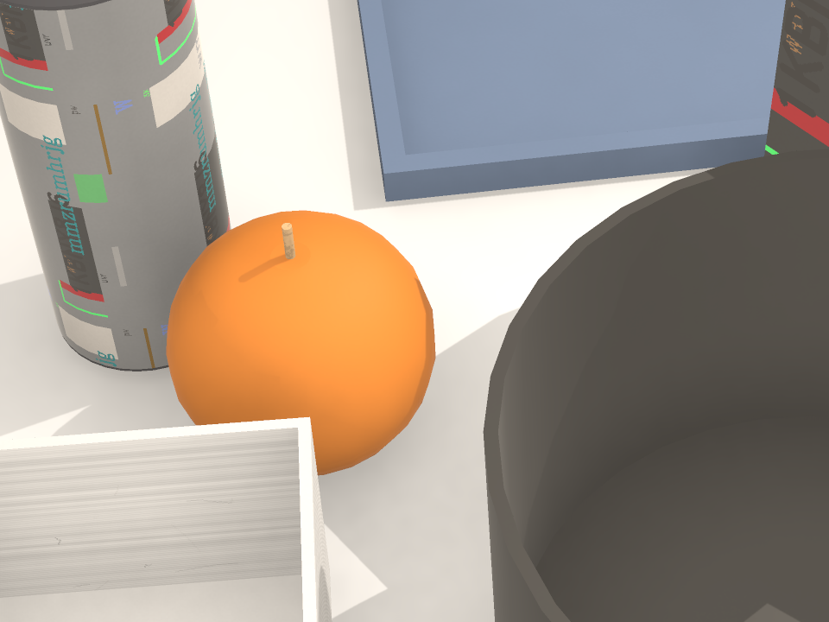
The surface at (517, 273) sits 52.5 centimetres from the camera.
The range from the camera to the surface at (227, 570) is 44.9 centimetres.
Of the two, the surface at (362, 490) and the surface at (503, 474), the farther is the surface at (362, 490).
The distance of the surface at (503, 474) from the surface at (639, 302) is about 6.8 centimetres.
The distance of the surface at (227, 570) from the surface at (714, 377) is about 13.3 centimetres.
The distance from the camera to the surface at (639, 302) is 42.8 centimetres.
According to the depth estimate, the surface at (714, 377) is 46.3 centimetres from the camera.
